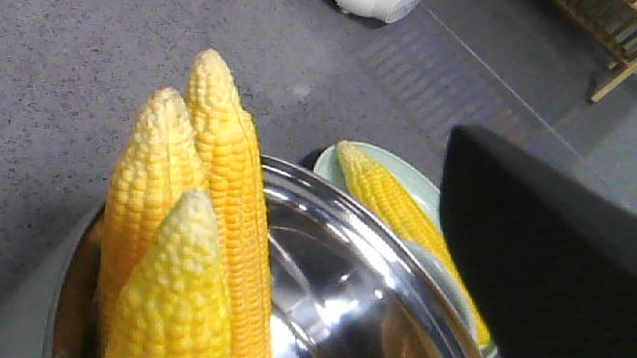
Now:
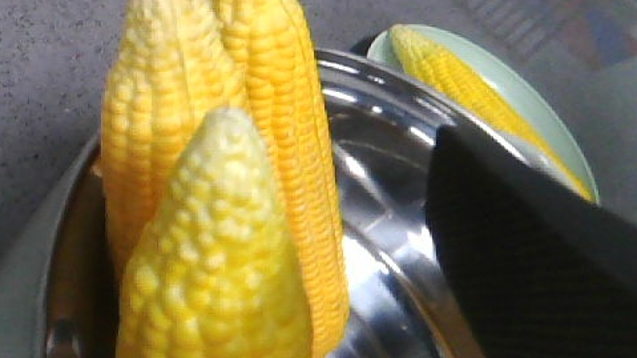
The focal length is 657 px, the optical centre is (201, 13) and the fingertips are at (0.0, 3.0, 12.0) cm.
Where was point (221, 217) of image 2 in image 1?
[185, 258]
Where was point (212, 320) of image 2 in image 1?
[172, 323]
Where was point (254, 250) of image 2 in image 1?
[202, 281]
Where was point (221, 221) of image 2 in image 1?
[185, 260]
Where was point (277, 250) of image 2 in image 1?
[216, 286]
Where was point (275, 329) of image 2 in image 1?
[210, 337]
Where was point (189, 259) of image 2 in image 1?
[163, 283]
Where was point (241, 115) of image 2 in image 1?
[204, 196]
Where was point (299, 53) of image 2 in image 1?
[249, 159]
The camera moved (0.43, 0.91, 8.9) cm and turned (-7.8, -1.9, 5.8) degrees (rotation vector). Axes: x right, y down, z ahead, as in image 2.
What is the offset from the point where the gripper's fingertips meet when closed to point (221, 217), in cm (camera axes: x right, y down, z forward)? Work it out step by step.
Same point in image 1: (185, 258)
Lens distortion: small
Corrected for the turn = (185, 258) rotated by (7.8, 1.9, -5.8) degrees = (226, 160)
Disparity in y = 160 - 217 = -57 px
Pixels from centre = 160 - 13 = 147 px
Depth = (focal length · move down - pixels from centre · move ahead) / disparity = (657 · 0.91 - 147 · 8.9) / (-57) = (597.87 - 1308.3) / (-57) = -710.43 / (-57) = 12.5 cm
Right of the camera = (x - centre x) · depth / focal length = (221 - 201) · 12.5 / 657 = 0.4 cm
Down from the camera = (y - centre y) · depth / focal length = (217 - 13) · 12.5 / 657 = 3.9 cm
From the fingertips = (right, down, depth) - fingertips = (0.4, 3.9, 12.5) - (0.0, 3.0, 12.0) = (0.4, 0.9, 0.5) cm
Is that point where the fingertips would close? yes
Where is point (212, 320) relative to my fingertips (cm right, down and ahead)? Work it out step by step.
Same point in image 1: (172, 323)
Lens distortion: small
Corrected for the turn = (172, 323) rotated by (7.8, 1.9, -5.8) degrees = (220, 220)
Disparity in y = 220 - 320 = -100 px
Pixels from centre = 220 - 13 = 207 px
Depth = (focal length · move down - pixels from centre · move ahead) / disparity = (657 · 0.91 - 207 · 8.9) / (-100) = (597.87 - 1842.3) / (-100) = -1244.43 / (-100) = 12.4 cm
Right of the camera = (x - centre x) · depth / focal length = (212 - 201) · 12.4 / 657 = 0.2 cm
Down from the camera = (y - centre y) · depth / focal length = (320 - 13) · 12.4 / 657 = 5.8 cm
From the fingertips = (right, down, depth) - fingertips = (0.2, 5.8, 12.4) - (0.0, 3.0, 12.0) = (0.2, 2.8, 0.4) cm
Is that point where the fingertips would close? no
